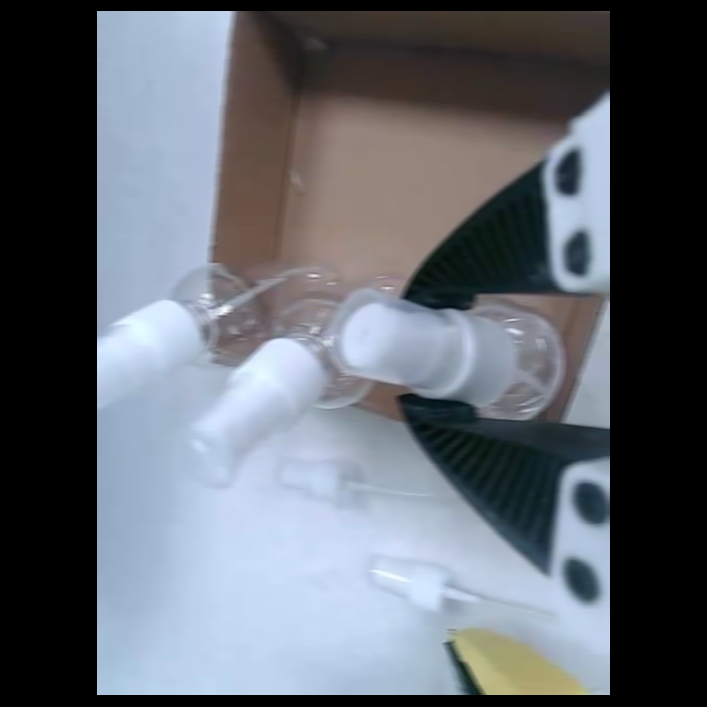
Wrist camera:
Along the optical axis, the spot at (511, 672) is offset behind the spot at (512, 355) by 4.5 cm.
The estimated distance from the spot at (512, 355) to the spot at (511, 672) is 12.8 cm.
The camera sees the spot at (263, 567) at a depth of 32.0 cm.
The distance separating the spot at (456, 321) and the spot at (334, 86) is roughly 16.1 cm.
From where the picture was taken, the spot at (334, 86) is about 23.2 cm away.
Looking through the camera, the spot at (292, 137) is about 24.5 cm away.
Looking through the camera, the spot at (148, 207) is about 28.7 cm away.
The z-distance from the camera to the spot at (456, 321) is 12.7 cm.
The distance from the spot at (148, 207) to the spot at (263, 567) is 23.9 cm.
